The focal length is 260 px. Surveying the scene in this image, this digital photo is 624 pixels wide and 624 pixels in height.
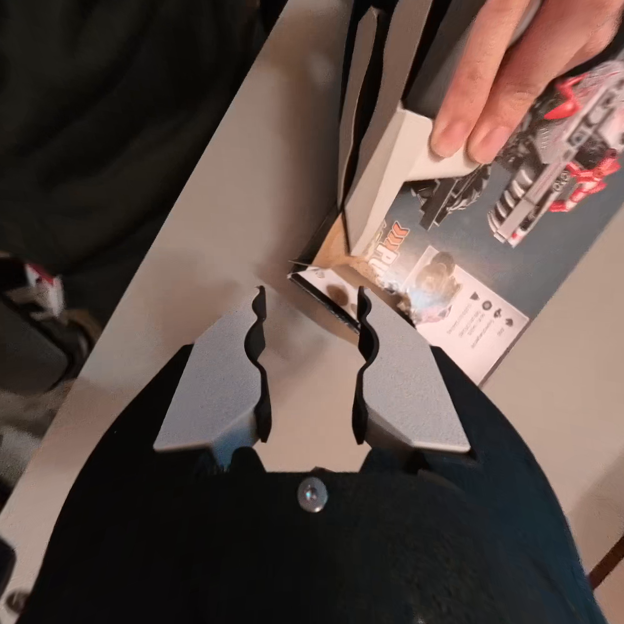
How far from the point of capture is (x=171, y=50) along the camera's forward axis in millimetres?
197

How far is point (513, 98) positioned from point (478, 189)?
2.06 inches

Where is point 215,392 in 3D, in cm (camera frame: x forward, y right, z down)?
(7.4, -2.7, 2.3)

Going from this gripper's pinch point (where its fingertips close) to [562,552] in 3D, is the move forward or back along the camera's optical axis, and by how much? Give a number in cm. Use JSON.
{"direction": "back", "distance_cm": 10.7}

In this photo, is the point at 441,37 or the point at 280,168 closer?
the point at 441,37

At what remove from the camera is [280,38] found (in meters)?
0.21

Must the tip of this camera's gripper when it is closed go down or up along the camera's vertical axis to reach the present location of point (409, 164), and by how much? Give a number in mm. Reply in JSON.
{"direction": "up", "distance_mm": 45}

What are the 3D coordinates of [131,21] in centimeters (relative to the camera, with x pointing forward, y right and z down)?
(16.8, -11.6, -18.6)

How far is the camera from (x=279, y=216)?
23.3 cm

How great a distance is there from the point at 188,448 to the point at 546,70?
16.4 cm

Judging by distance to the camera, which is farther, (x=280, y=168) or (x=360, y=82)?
(x=280, y=168)

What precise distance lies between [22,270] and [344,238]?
1.495 feet

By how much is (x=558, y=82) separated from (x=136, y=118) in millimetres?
278

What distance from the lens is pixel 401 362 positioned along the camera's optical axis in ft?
0.28

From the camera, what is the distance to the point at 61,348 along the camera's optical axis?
0.28m

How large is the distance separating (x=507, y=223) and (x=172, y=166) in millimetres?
269

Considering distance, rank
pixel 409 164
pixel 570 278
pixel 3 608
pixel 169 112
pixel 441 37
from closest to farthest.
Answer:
pixel 441 37 < pixel 409 164 < pixel 169 112 < pixel 570 278 < pixel 3 608

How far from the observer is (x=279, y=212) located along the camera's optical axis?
0.762ft

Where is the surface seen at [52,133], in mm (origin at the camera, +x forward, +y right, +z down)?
(179, -178, -123)

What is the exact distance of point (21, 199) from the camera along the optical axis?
19.9 centimetres

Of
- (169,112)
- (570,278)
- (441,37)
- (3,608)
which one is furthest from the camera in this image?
(3,608)

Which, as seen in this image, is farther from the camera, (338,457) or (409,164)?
(338,457)

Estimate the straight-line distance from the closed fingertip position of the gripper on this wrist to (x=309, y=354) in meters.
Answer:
0.11

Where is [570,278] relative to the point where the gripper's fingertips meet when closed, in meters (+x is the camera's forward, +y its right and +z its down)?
(0.097, 0.246, -0.017)

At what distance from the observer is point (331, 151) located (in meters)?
0.23

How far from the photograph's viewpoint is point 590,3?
8.0 centimetres

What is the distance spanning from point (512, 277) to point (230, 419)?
170 mm
